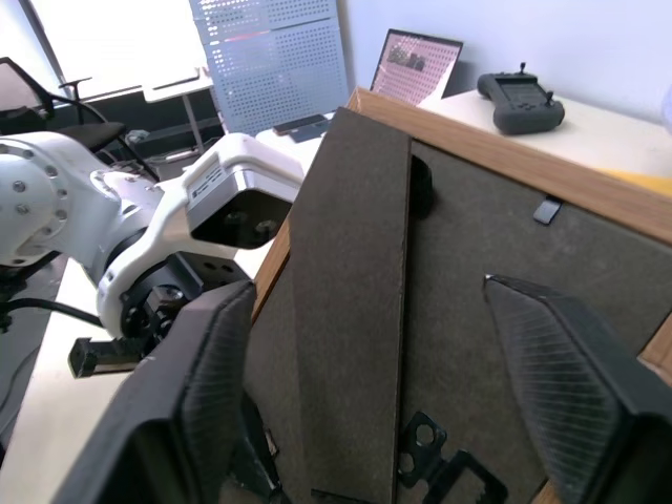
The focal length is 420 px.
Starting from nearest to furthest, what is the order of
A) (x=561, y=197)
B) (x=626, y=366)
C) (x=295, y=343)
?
(x=626, y=366), (x=561, y=197), (x=295, y=343)

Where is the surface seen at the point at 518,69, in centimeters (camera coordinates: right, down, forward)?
(34.1, -33.0, 74.8)

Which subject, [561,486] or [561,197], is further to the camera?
[561,197]

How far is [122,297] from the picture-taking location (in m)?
0.186

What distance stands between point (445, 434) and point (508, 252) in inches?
2.00

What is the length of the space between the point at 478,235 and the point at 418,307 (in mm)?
26

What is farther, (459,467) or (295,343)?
(295,343)

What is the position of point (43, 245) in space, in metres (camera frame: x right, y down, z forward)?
(-0.156, -0.003, 0.223)

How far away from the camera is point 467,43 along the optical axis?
0.849m

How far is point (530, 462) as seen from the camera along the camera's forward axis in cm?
9.5

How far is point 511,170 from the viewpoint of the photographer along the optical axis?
10.8 centimetres

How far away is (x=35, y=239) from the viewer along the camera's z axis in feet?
0.726

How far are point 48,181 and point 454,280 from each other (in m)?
0.207

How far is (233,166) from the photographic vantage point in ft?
0.544

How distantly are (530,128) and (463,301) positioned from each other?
55.2 centimetres

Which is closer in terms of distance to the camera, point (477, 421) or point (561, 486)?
point (561, 486)

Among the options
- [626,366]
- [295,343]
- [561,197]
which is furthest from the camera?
[295,343]

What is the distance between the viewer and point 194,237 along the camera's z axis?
18.3 centimetres

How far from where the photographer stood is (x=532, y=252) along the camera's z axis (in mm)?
103

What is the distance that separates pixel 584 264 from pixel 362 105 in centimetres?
7.9

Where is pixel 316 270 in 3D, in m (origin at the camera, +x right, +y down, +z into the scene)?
(-0.004, 0.006, 0.131)

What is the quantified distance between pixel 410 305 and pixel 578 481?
6.0cm

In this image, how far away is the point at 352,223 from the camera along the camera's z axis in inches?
4.93
